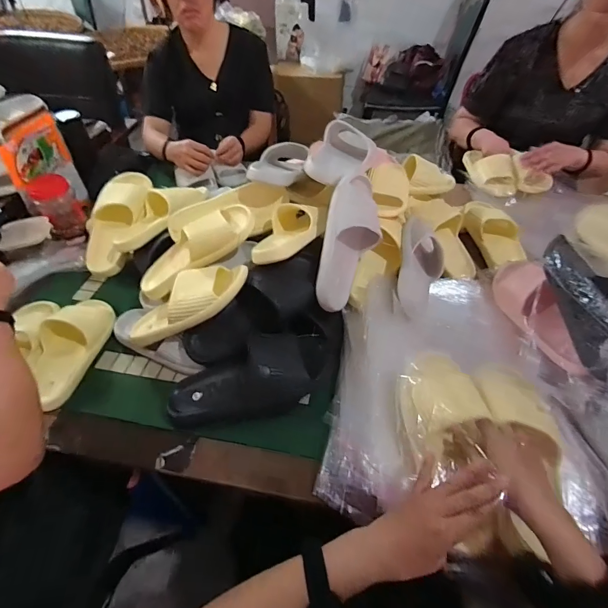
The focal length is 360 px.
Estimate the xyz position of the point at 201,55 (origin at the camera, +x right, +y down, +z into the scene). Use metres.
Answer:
(-0.319, -0.773, 1.121)

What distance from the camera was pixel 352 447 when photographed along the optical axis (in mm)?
498

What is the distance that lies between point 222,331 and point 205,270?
11.1 cm

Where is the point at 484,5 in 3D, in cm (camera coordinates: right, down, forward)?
(78.4, -129.7, 156.6)

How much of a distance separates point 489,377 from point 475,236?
0.413 meters

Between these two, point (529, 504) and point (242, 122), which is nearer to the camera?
point (529, 504)

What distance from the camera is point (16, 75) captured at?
49.95 inches

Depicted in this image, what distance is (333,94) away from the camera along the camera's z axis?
1.864 meters

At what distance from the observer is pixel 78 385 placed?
620 mm

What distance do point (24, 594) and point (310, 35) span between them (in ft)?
7.738

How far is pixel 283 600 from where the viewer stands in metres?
0.349

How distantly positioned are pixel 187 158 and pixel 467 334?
829 mm

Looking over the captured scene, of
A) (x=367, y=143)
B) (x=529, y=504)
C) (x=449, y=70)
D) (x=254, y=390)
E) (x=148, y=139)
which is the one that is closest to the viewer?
(x=529, y=504)

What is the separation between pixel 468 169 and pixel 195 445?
97.1 cm

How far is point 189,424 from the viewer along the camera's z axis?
57.2 cm

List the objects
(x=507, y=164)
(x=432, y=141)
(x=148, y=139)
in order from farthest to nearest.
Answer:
(x=432, y=141)
(x=148, y=139)
(x=507, y=164)

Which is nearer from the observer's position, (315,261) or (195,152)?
(315,261)

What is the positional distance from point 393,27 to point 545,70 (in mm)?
1308

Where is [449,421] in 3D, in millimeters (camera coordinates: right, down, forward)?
(183, 148, 454)

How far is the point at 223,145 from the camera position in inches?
39.29

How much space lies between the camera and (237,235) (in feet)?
2.094

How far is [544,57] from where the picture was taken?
0.910 metres

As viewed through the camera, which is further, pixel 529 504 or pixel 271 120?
pixel 271 120
